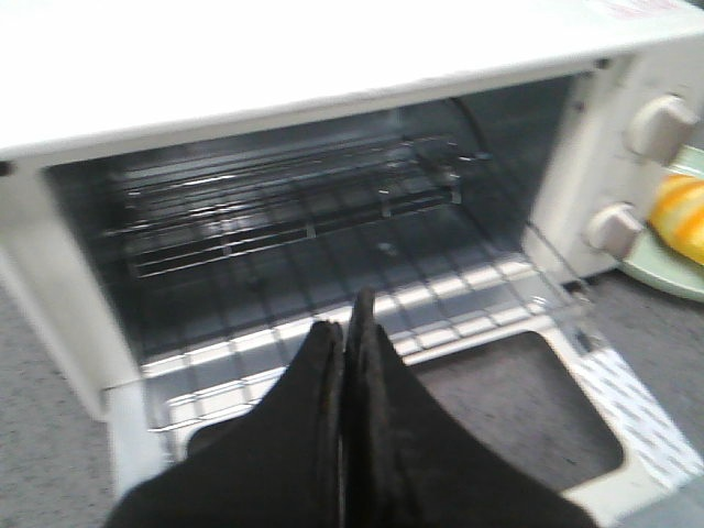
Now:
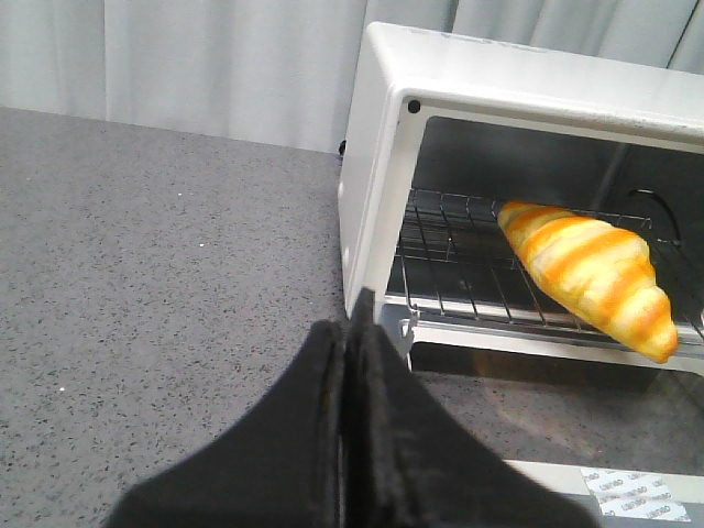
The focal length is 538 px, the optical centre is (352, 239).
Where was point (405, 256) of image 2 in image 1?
[171, 270]
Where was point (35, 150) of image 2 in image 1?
out of view
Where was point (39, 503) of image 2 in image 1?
out of view
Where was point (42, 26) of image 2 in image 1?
out of view
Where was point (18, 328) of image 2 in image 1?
out of view
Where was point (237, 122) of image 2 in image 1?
out of view
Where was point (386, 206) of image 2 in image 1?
[58, 298]
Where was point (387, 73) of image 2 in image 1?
out of view
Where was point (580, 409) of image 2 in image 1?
hidden
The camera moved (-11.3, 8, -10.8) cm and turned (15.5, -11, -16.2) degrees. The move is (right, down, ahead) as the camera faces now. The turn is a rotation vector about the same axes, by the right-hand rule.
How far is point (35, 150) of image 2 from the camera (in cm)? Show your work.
In image 1: out of view, so can't triangulate
Depth ≈ 60.9 cm
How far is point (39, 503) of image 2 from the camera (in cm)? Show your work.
In image 1: out of view, so can't triangulate
Depth ≈ 27.4 cm
